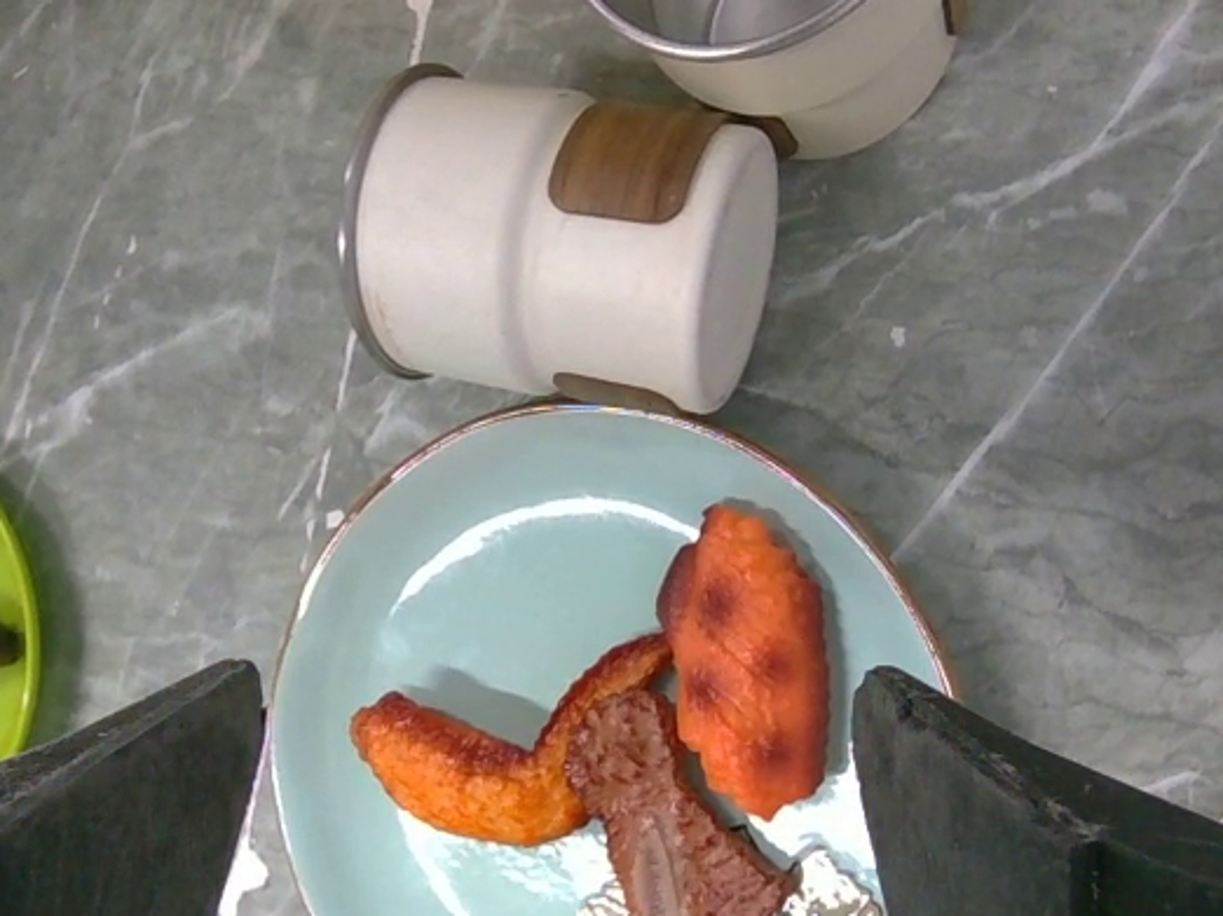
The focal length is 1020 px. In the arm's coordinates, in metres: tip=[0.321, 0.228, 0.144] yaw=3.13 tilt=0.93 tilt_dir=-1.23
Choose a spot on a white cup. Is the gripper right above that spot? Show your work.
White cup: pixel (516, 291)
Spot straight below the gripper: (753, 630)
Offset right in the picture: about -0.042 m
Offset up in the picture: about 0.076 m
Picture right, in the arm's axes = (cos(yaw), sin(yaw)) = (cos(3.13), sin(3.13)) = (-1.000, 0.012)
Picture up, in the arm's axes = (-sin(yaw), cos(yaw)) = (-0.012, -1.000)
Move = offset right * picture right + offset up * picture up = -0.042 * (-1.000, 0.012) + 0.076 * (-0.012, -1.000) = (0.041, -0.077) m
New position = tip + move = (0.321, 0.228) + (0.041, -0.077) = (0.362, 0.151) m
Length of the move = sqrt(0.041^2 + (-0.077)^2) = 0.087 m
Lined up (within 0.02 m)? 0.087 >= 0.02, so no
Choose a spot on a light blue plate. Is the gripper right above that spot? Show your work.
Light blue plate: pixel (490, 568)
Spot straight below the gripper: (753, 630)
Offset right in the picture: about -0.081 m
Offset up in the picture: about 0.014 m
Picture right, in the arm's axes = (cos(yaw), sin(yaw)) = (cos(3.13), sin(3.13)) = (-1.000, 0.012)
Picture up, in the arm's axes = (-sin(yaw), cos(yaw)) = (-0.012, -1.000)
Move = offset right * picture right + offset up * picture up = -0.081 * (-1.000, 0.012) + 0.014 * (-0.012, -1.000) = (0.081, -0.015) m
New position = tip + move = (0.321, 0.228) + (0.081, -0.015) = (0.402, 0.213) m
Length of the move = sqrt(0.081^2 + (-0.015)^2) = 0.082 m
Lined up (within 0.02 m)? 0.082 >= 0.02, so no
